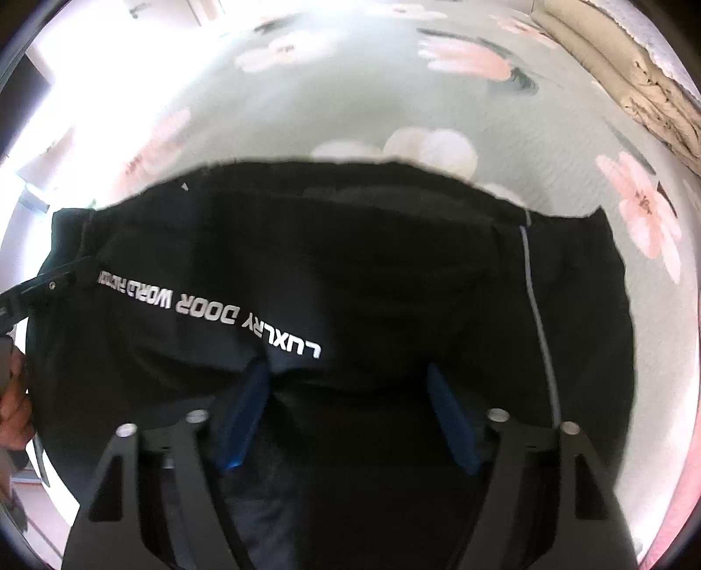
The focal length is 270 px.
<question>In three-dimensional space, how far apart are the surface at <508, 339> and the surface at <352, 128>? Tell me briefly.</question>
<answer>It's about 235 mm.</answer>
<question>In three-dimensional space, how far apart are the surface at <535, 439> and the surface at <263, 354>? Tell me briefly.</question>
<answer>It's about 119 mm.</answer>
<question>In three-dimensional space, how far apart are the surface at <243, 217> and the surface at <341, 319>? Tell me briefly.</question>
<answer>It's about 76 mm.</answer>
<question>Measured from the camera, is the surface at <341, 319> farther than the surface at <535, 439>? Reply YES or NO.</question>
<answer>YES</answer>
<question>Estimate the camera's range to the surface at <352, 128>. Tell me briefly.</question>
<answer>238 mm.</answer>
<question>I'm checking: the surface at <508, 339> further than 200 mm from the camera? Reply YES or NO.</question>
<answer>NO</answer>
